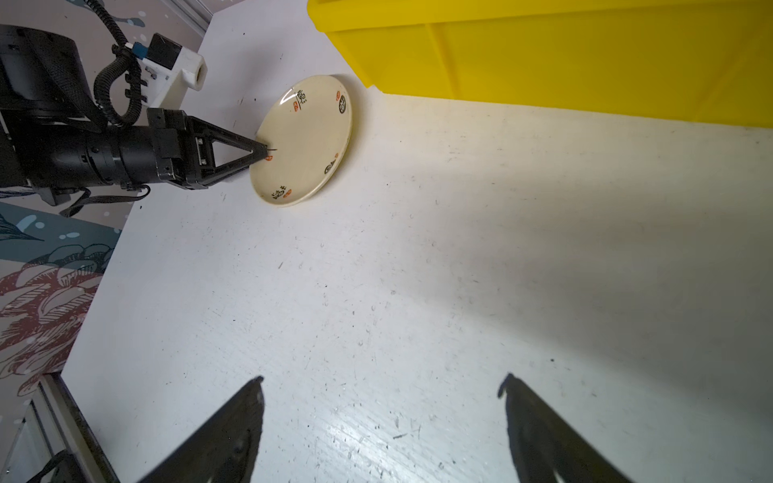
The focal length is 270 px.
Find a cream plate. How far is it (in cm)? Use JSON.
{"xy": [304, 131], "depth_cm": 33.0}
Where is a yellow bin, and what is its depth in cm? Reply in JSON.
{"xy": [669, 59], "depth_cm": 13.5}
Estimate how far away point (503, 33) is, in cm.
15.9
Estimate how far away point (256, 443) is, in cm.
9.0
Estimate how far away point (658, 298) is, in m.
0.15
